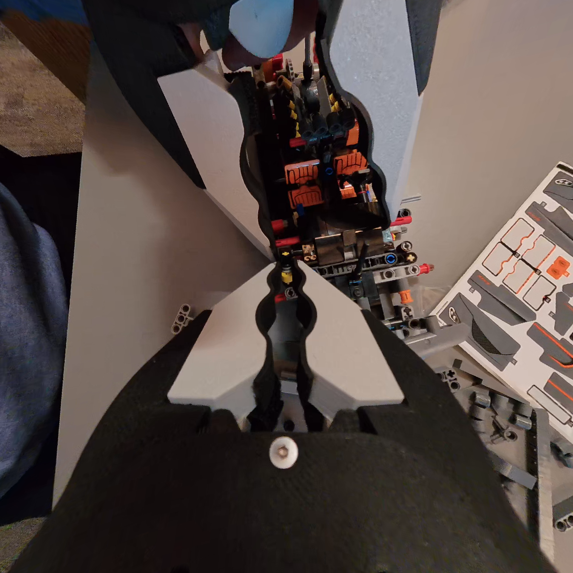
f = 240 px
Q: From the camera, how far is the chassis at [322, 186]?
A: About 6.1 inches.
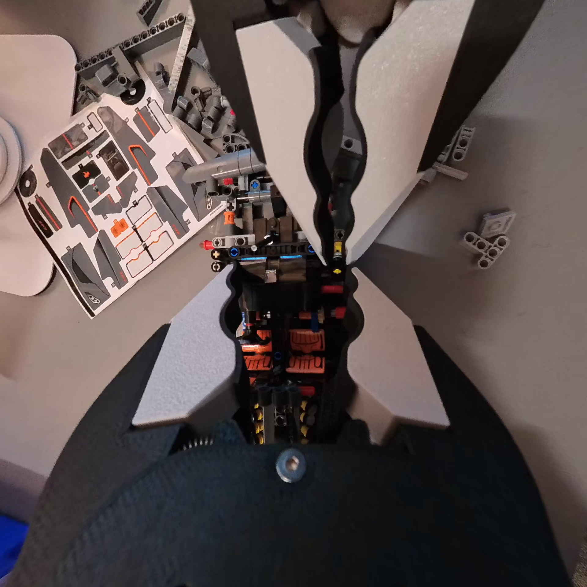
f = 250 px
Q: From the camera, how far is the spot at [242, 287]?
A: About 5.7 inches.
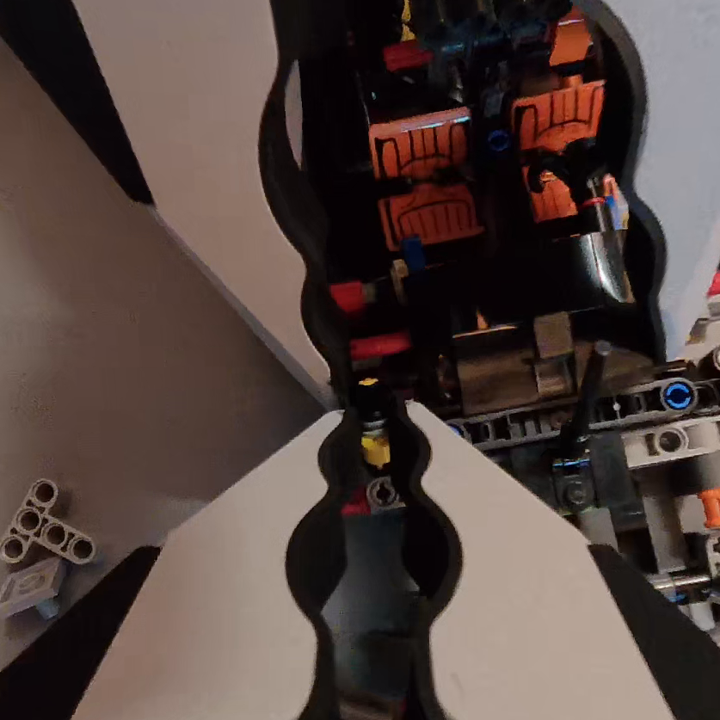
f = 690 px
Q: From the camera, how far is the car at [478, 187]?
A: About 6.6 inches.
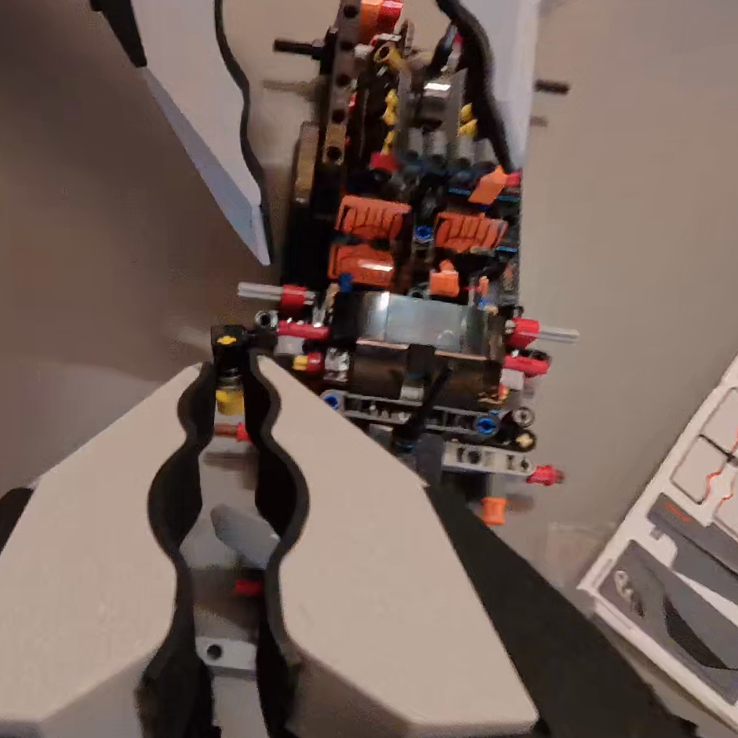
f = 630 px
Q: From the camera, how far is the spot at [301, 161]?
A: About 10.0 inches.
